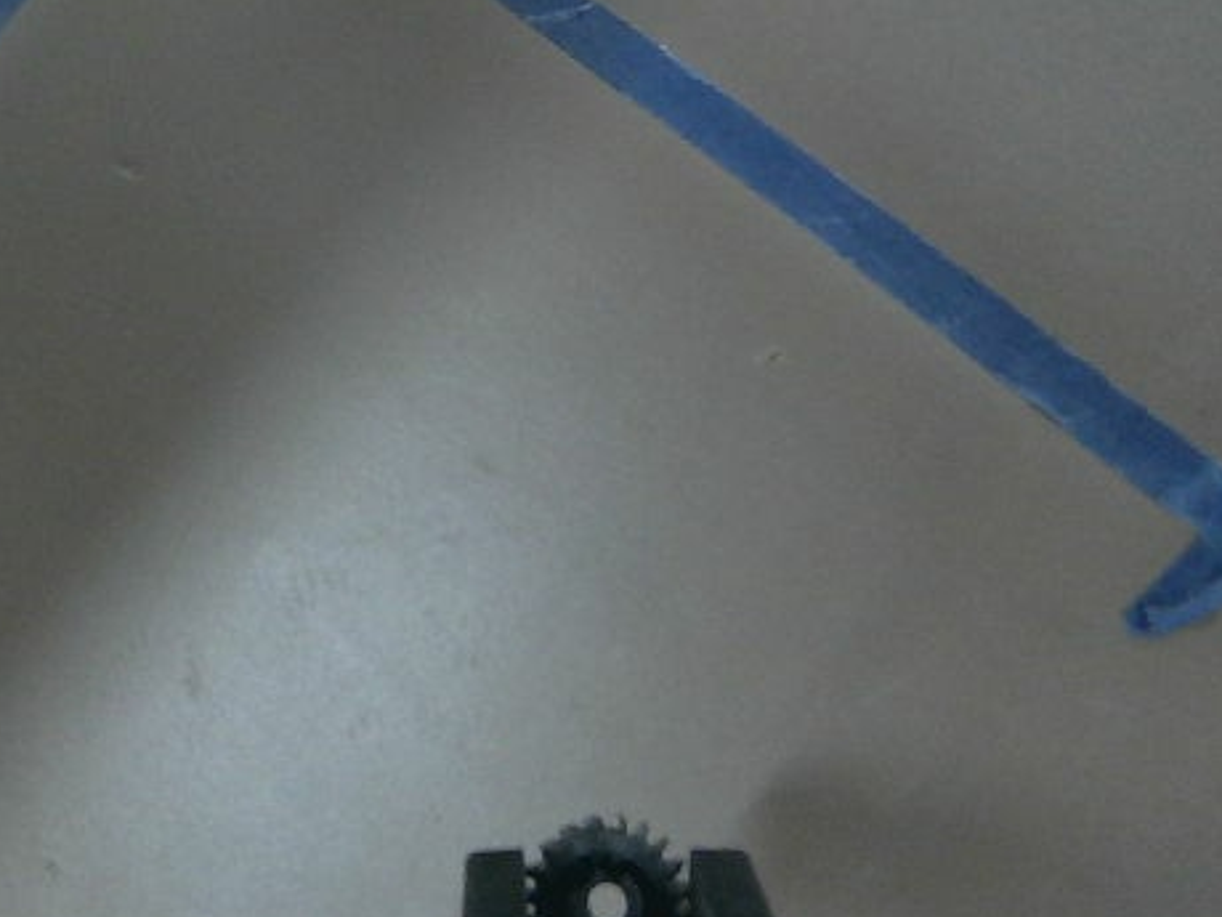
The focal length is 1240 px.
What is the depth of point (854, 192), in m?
0.201
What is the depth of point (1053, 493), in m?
0.188
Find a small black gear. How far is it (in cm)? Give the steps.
Pixel: (607, 897)
Opposite edges: (529, 907), (686, 907)
Apparent size = 686 - 529 = 157 px
True size ≈ 1.8 cm
Depth = focal length × true size / apparent size = 1240 × 1.8 / 157 = 14.2 cm
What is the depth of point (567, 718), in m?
0.206
